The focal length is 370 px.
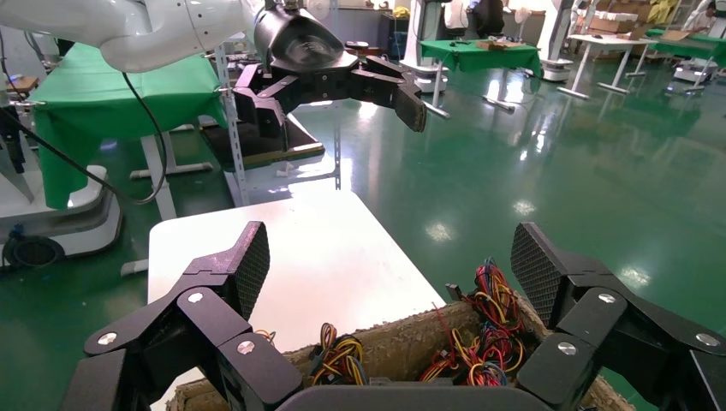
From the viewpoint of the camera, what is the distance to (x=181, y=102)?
140.7 centimetres

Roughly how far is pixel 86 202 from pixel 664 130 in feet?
14.21

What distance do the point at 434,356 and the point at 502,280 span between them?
120mm

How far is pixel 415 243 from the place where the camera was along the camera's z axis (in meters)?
1.92

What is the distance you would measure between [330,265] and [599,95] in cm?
436.6

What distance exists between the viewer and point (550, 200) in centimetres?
226.5

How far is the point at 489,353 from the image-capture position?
0.39 metres

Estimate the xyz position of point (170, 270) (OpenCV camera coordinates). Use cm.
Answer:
(-44.6, 13.9, 85.3)

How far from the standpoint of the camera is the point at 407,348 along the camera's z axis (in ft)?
1.40

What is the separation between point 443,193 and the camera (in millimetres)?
2330

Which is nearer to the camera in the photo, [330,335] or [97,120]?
[330,335]

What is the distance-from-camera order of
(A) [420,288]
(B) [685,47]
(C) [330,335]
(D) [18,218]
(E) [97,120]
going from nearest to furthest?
(C) [330,335] → (A) [420,288] → (E) [97,120] → (D) [18,218] → (B) [685,47]

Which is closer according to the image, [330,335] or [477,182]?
[330,335]

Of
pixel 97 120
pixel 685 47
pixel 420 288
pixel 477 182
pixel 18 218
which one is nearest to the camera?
pixel 420 288

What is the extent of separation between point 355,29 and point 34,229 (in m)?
4.36

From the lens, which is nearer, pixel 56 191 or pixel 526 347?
pixel 526 347

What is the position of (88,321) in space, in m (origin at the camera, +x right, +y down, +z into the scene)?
(-1.212, 0.491, 1.621)

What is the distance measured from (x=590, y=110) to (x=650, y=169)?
1.20 m

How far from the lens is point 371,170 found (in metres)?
2.59

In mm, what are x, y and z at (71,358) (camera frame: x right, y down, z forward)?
(-1173, 595, 1477)

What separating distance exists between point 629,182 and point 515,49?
1314 millimetres

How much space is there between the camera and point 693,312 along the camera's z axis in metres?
1.56

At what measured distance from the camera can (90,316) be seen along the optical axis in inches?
64.72
